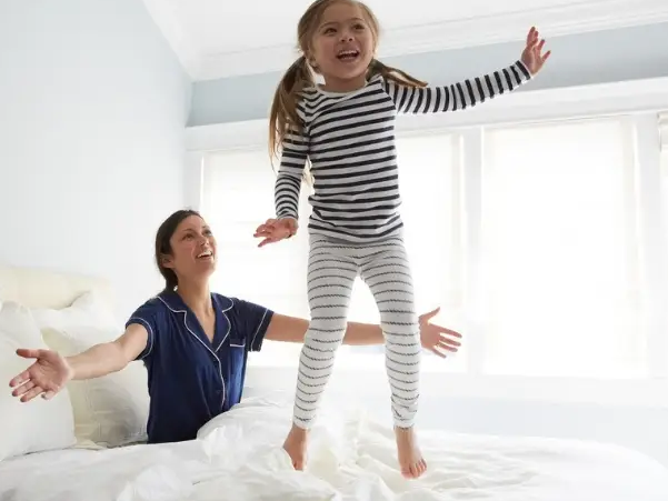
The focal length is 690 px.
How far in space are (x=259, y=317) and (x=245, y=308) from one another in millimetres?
54

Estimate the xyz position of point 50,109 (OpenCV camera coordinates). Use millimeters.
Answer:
(-1125, -560, 2659)

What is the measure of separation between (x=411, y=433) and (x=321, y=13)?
1033mm

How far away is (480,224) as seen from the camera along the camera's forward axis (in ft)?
10.7

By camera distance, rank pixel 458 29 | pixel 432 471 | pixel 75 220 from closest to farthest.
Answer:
1. pixel 432 471
2. pixel 75 220
3. pixel 458 29

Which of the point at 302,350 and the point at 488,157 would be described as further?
the point at 488,157

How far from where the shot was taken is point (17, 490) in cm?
122

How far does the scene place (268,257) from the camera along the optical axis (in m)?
3.61

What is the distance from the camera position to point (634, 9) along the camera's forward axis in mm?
3089

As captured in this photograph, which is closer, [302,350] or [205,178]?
[302,350]

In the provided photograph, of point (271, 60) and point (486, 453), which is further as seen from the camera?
point (271, 60)

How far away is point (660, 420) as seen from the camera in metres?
2.91

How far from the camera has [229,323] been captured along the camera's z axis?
82.4 inches

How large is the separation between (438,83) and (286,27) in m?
0.82

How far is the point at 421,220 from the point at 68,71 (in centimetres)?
174

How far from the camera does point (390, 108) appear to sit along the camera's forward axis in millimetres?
1712

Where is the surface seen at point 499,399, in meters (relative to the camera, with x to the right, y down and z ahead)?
(0.73, 0.66, 3.11)

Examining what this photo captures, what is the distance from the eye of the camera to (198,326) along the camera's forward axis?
1.99 meters

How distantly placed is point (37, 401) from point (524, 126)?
247 centimetres

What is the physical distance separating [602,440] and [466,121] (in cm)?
154

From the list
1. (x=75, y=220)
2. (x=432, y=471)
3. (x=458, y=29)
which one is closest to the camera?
(x=432, y=471)

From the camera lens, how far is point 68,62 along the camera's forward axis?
2.79 metres

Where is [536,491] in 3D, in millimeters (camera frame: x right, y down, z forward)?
(412, 493, 1438)
